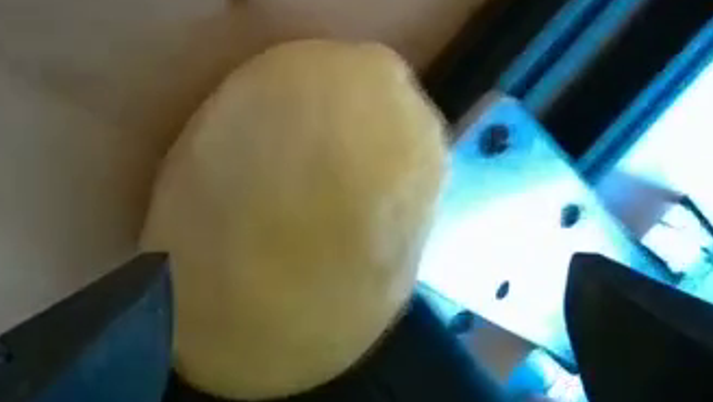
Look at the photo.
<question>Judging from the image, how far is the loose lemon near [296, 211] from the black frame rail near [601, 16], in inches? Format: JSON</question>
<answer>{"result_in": 3.7}</answer>
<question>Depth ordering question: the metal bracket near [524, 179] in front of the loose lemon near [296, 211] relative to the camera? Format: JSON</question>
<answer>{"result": false}</answer>
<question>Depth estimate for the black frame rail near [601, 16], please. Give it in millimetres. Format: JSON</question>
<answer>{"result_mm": 169}</answer>
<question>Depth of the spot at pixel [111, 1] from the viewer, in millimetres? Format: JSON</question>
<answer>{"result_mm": 128}</answer>
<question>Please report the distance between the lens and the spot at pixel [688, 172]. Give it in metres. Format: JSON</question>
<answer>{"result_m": 0.238}</answer>
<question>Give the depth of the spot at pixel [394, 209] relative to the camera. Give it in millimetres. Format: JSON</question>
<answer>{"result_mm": 130}</answer>
